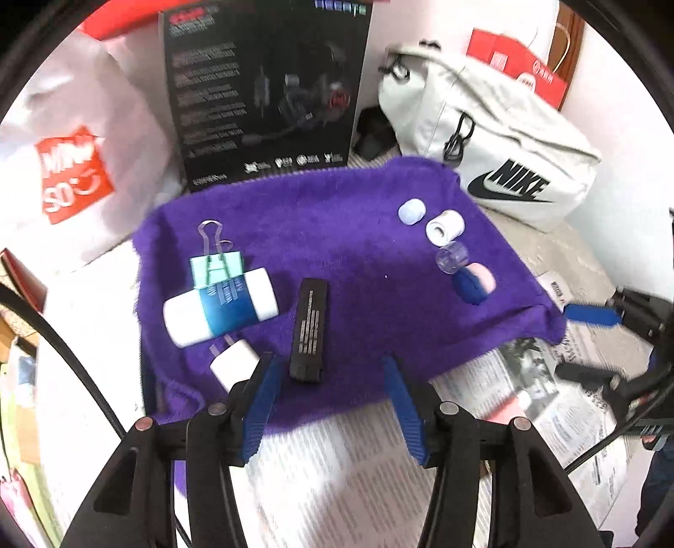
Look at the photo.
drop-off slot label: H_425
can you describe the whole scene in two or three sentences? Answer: a purple cloth lies on a table partly covered with newspaper, holding a white bottle with a blue label, a teal binder clip, a white plug, a slim black box and a few small round items. behind it are a white plastic bag, a black box with a headset pictured on it and a white nike bag. black gripper fingers with blue pads come in from the bottom, and another black gripper shows at the right.
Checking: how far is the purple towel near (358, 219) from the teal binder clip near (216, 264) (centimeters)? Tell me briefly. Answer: About 14.4 cm apart.
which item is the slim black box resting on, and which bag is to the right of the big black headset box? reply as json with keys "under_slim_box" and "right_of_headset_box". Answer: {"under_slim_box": "purple cloth", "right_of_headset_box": "white nike bag"}
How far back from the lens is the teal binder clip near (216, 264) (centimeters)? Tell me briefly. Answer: Roughly 19.0 cm.
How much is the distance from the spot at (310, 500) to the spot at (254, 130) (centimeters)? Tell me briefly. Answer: 33.6 cm or so.
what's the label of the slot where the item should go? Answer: H_425
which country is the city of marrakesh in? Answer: morocco
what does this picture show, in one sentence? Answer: a robot gripper with blue-padded fingers reaches toward a purple cloth with small items on it, with bags and a black box behind.
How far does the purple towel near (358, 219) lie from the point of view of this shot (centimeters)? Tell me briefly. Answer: 25.4 cm, roughly.
